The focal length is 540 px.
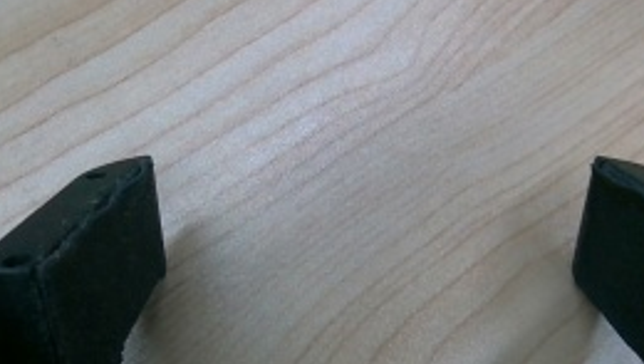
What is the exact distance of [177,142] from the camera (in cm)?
11.2

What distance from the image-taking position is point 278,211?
0.106 meters

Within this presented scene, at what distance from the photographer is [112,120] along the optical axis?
0.115 meters

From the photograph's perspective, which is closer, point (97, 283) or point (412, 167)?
point (97, 283)

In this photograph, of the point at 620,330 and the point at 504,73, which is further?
the point at 504,73

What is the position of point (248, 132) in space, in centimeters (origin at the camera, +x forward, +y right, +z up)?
(11.3, -1.5, 1.0)

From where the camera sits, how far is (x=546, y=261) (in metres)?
0.101

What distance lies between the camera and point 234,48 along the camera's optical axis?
0.122 metres

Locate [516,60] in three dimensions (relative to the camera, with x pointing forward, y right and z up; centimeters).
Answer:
(12.0, 4.4, 2.7)

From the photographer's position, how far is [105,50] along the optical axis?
0.401 feet

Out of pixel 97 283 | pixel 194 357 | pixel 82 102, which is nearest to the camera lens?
pixel 97 283

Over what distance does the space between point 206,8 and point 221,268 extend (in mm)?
63

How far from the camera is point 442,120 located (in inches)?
4.49

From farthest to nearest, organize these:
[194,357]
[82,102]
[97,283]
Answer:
[82,102], [194,357], [97,283]

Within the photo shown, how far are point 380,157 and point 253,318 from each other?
0.041 metres

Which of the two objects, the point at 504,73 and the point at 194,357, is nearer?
the point at 194,357

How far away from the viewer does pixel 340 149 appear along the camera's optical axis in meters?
0.111

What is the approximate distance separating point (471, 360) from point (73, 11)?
11.5 centimetres

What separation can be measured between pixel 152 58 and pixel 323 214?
5.3 cm

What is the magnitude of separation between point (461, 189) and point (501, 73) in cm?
3.0

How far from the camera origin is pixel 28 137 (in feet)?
0.371

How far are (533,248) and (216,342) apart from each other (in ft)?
0.203

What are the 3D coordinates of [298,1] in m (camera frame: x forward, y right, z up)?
(0.128, -0.005, 0.042)
